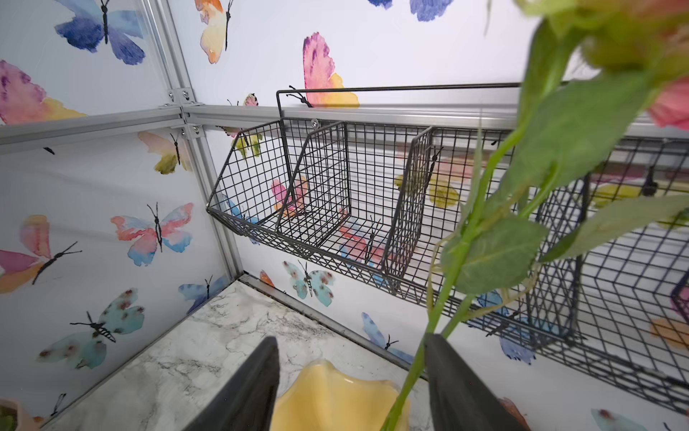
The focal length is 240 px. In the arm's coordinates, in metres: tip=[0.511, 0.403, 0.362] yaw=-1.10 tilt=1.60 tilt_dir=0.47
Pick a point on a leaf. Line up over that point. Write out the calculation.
Leaf: at (628, 214)
Where the gripper would land: below the image
Error right in the image ≈ 0.122 m
Error up in the image ≈ 0.031 m
Image right, in the arm's axes = (cos(yaw), sin(yaw)) = (cos(-1.10), sin(-1.10)) = (0.454, -0.891)
Image up, in the arm's axes = (-sin(yaw), cos(yaw)) = (0.891, 0.454)
Move = error right × image right + error up × image up = 0.122 × (0.454, -0.891) + 0.031 × (0.891, 0.454) = (0.083, -0.095) m
Target = tip + move = (0.511, 0.403) + (0.083, -0.095) = (0.594, 0.308) m
Length of the move = √(0.083² + (-0.095)²) = 0.126 m
Lined up to begin with (within 0.02 m)? 0.126 ≥ 0.02, so no
